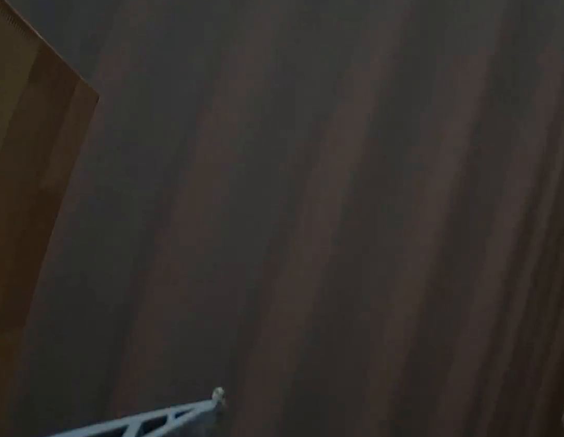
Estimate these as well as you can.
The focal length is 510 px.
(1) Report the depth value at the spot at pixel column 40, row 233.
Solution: 451 mm
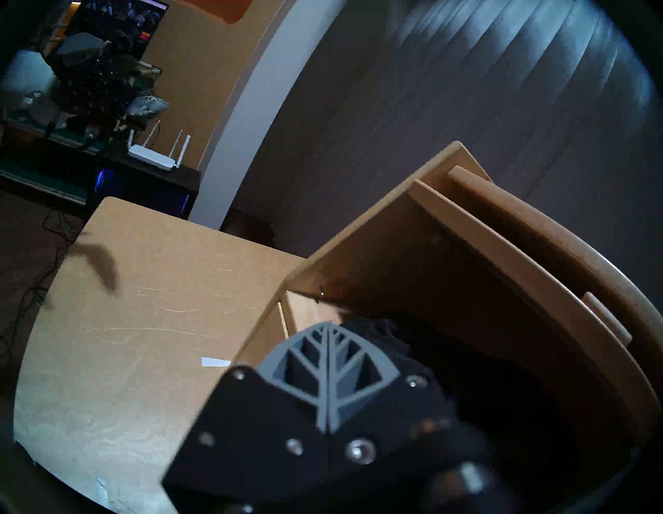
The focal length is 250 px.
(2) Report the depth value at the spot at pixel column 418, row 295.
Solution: 369 mm
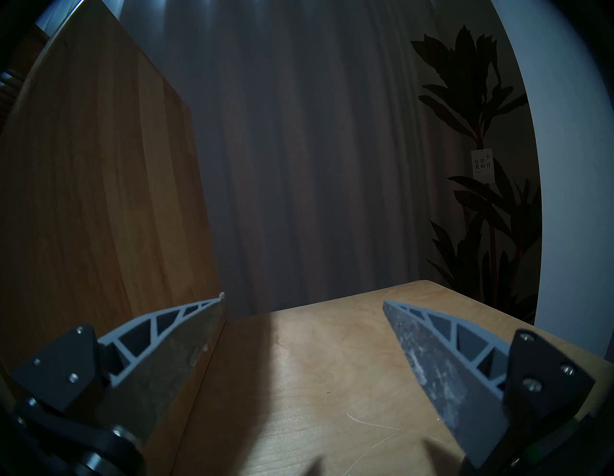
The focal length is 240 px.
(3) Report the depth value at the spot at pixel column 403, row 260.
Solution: 1055 mm
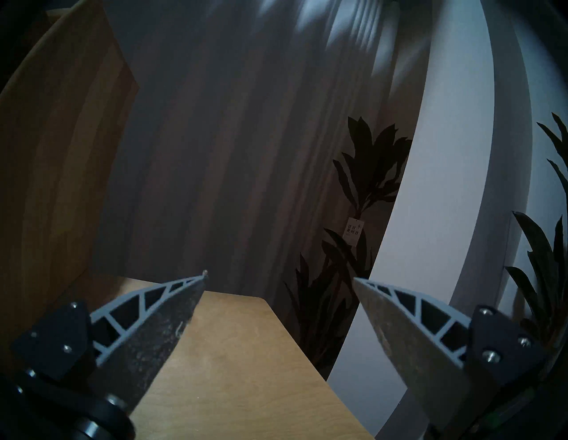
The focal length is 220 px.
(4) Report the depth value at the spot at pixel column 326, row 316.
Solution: 1054 mm
